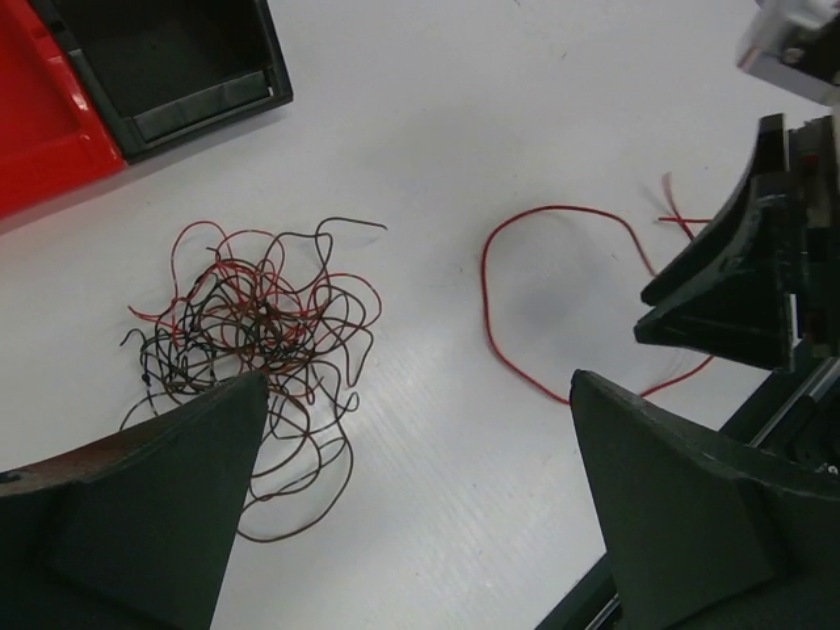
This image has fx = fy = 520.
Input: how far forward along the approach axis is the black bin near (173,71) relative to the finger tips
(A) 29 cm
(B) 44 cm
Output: (A)
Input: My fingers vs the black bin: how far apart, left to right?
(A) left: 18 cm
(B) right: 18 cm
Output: (A)
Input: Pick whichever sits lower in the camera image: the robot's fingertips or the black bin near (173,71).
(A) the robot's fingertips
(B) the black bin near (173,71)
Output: (A)
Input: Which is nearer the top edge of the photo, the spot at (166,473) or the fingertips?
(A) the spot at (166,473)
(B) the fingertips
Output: (B)
